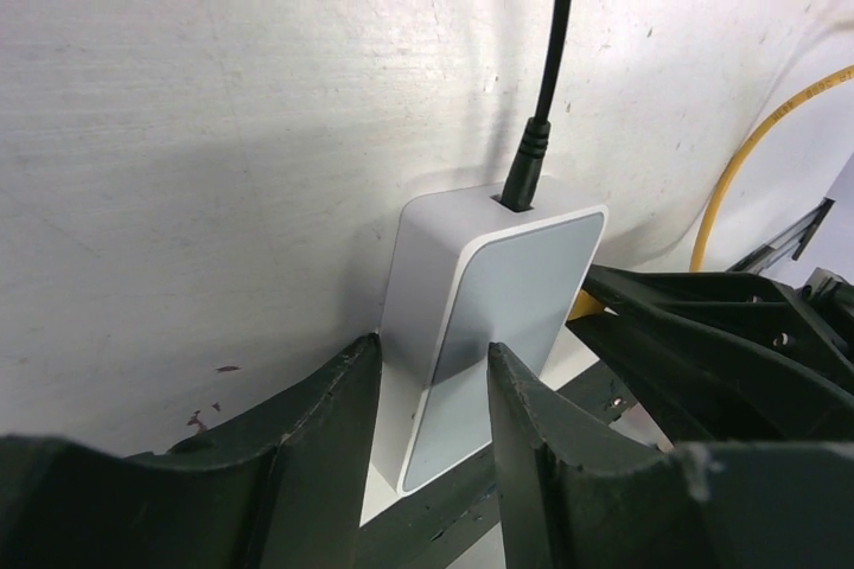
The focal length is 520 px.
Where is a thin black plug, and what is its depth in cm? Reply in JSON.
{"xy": [527, 166], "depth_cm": 13.1}
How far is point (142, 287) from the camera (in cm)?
9.3
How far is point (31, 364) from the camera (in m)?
0.087
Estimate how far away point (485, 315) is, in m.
0.139
